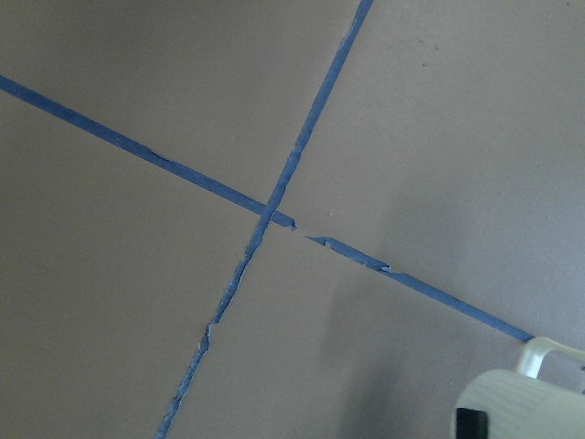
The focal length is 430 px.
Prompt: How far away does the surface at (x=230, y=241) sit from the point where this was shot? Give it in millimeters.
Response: 359 mm

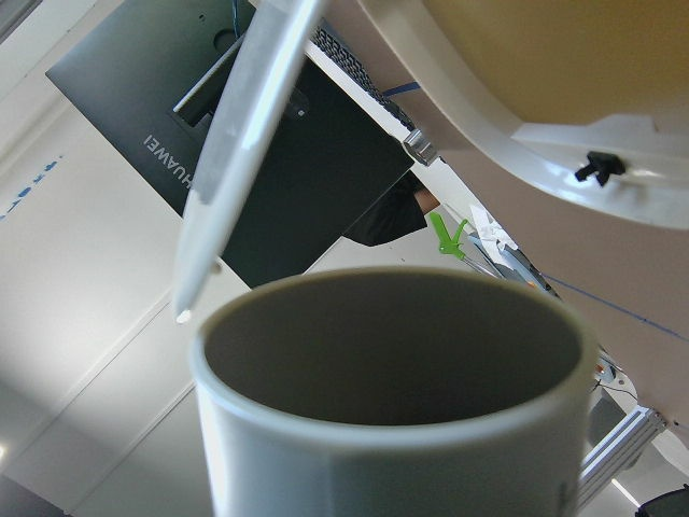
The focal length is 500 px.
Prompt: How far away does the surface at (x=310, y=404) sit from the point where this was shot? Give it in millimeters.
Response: 147 mm

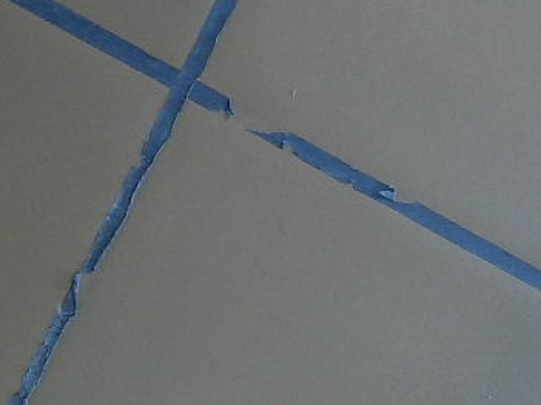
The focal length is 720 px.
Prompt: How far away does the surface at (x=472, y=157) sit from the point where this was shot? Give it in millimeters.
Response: 393 mm

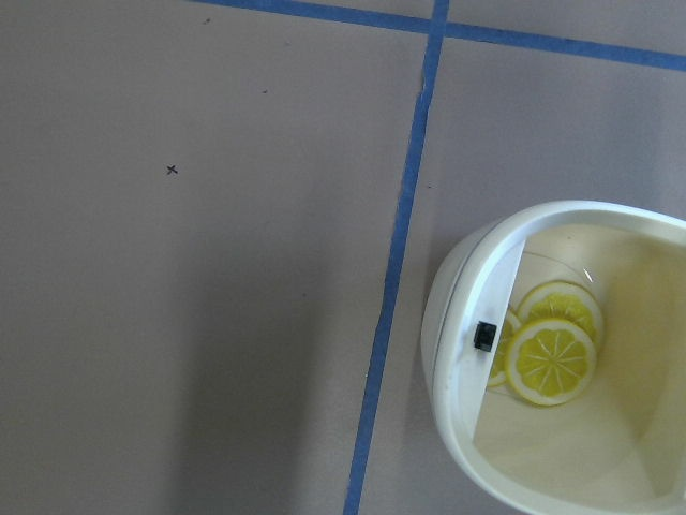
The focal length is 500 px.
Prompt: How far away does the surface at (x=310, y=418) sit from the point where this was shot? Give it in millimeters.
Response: 352 mm

